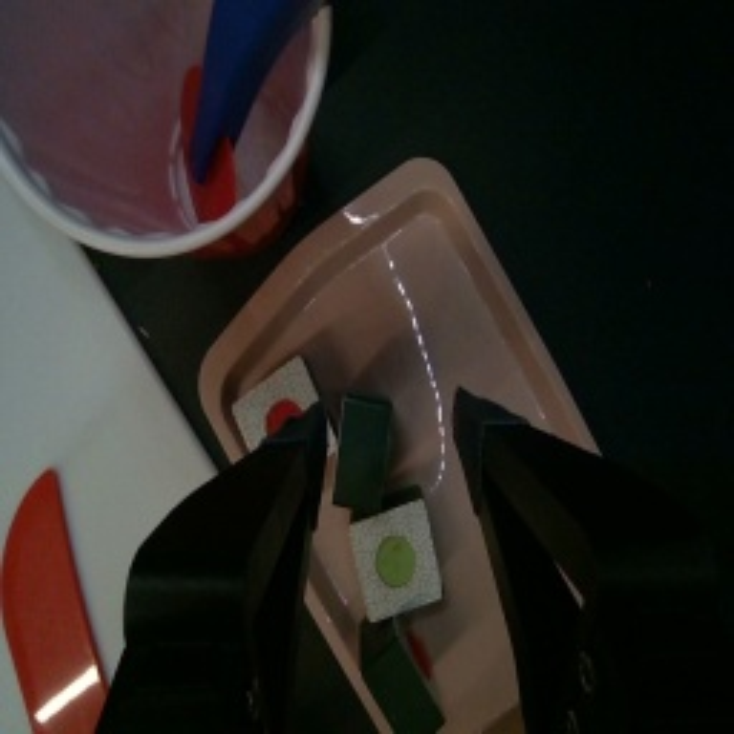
Prompt: Less than 50 centimetres from the camera: is that where the pink tray at x=434, y=259 is?
Response: yes

Prompt: Work out how far the dark block at x=368, y=448 is from the camera's viewpoint. A rough figure will do. Spell it out.
Response: nineteen centimetres

Prompt: What's the distance to the spot at pixel x=491, y=70 from the camera position? A rough figure will do. Spell it out.
Response: twenty-two centimetres

Prompt: What's the depth of the spot at pixel x=170, y=265 in this frame? A rough figure will do. Spell it out.
Response: twenty-two centimetres

Prompt: Say the depth of the spot at pixel x=551, y=379. A rough figure will do. Spell it out.
Response: twenty-one centimetres

Prompt: How far is the spot at pixel x=577, y=176 from me, looking through this camera? A rough figure will do. Spell it out.
Response: twenty-three centimetres

